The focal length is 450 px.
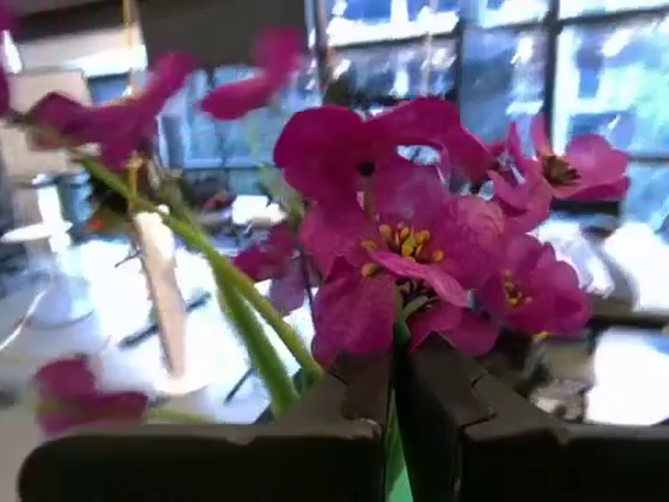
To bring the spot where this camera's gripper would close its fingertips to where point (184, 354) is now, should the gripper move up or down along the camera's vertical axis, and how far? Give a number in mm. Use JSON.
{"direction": "down", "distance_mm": 591}

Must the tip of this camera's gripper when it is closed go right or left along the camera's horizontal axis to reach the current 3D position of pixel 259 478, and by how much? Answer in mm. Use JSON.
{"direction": "left", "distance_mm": 21}

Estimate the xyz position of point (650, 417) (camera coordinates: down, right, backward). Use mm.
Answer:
(260, 493, -675)

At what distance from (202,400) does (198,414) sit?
0.357ft

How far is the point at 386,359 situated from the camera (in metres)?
0.078

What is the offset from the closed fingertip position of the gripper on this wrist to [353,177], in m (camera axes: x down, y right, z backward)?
(-0.038, -0.010, 0.000)

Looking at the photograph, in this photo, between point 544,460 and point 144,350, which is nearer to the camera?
point 544,460

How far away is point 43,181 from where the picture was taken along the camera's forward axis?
171.73 inches

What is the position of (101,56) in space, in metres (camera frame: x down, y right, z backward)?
(-1.499, -1.796, -3.540)

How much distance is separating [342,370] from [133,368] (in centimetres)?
313.4

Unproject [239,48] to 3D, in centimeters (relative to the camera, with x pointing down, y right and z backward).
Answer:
(-113.4, -53.0, -254.6)

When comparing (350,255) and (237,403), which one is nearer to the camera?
(350,255)

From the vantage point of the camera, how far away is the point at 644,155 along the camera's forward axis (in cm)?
298.8

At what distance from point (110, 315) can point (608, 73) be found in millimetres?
4066

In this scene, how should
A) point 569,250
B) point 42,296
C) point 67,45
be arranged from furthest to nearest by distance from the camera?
point 42,296 > point 67,45 > point 569,250

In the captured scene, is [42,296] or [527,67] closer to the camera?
[527,67]

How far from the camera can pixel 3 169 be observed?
4.324 meters

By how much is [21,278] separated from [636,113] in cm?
558.2

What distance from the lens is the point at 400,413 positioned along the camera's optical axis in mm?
91

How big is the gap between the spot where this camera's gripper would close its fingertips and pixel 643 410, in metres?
0.798

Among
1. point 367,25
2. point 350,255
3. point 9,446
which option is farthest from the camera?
point 367,25

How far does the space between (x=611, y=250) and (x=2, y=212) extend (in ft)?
16.463

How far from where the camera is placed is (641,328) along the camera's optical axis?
903 mm

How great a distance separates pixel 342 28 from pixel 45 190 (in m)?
3.287

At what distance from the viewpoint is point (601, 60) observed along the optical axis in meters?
2.956

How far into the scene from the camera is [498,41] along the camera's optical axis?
283.0cm

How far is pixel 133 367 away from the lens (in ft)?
9.421
